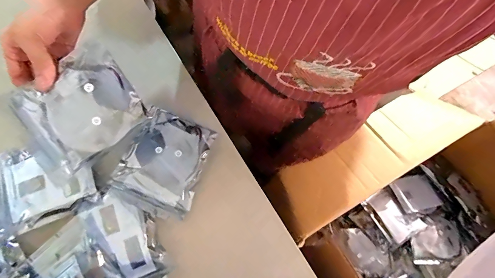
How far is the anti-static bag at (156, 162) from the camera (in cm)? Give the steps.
Opposite edges: (183, 117), (143, 210)
Physical size ≈ 15.4 cm
Size in the image = √((183 - 143)² + (210 - 117)²) = 101 px
Focal length ≈ 300 px
Distance from the camera = focal length × physical size / size in the image = 300 × 15.4 / 101 = 45.7 cm
